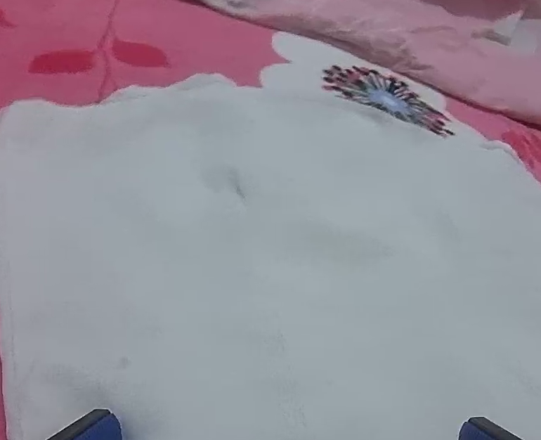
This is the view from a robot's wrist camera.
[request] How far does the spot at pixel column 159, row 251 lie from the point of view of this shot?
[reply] 205 millimeters.
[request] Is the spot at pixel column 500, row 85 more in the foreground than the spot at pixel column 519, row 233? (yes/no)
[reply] No.
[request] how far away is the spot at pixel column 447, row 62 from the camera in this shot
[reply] 561 millimeters.
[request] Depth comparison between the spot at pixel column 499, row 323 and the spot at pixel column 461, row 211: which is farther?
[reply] The spot at pixel column 461, row 211.
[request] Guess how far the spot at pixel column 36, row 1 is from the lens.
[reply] 418 millimeters.
